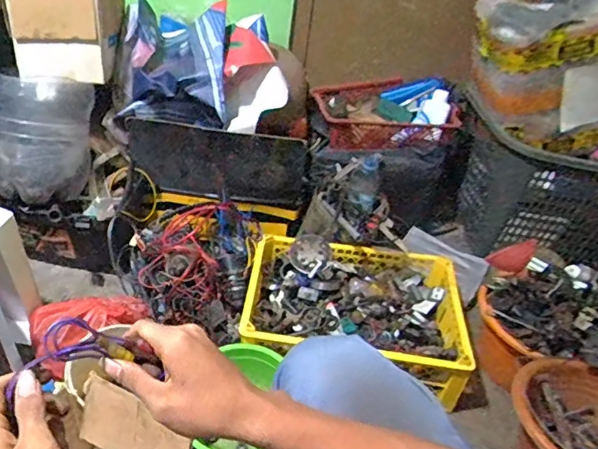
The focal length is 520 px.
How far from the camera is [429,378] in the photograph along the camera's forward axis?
1012 mm

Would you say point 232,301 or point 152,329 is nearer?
point 152,329

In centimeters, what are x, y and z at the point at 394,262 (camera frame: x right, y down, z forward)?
(20.6, 8.8, 123.0)

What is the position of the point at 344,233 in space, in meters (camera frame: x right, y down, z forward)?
(0.096, 0.022, 1.253)

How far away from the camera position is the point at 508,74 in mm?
1321

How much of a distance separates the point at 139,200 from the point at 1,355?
1.732ft

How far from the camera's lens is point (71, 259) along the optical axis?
121.1 cm

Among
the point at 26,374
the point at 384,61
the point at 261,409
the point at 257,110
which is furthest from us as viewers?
the point at 384,61

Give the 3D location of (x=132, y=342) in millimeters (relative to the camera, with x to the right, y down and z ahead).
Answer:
(-142, 101, 422)

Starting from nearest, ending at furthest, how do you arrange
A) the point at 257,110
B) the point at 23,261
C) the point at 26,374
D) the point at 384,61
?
the point at 26,374
the point at 23,261
the point at 257,110
the point at 384,61

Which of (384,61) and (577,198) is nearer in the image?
(577,198)

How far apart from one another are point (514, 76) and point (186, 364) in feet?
3.807

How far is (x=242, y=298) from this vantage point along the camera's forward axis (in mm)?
1125

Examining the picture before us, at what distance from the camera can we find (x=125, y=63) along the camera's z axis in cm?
116.2

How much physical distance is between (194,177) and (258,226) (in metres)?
0.201

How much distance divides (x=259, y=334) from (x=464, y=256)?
65.3cm

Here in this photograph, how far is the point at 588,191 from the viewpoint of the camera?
4.362ft

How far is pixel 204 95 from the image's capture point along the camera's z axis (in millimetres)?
1129

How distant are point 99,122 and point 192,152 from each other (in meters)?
0.233

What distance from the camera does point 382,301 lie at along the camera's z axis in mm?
1169

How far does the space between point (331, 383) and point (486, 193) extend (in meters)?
1.077

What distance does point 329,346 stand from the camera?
540 millimetres
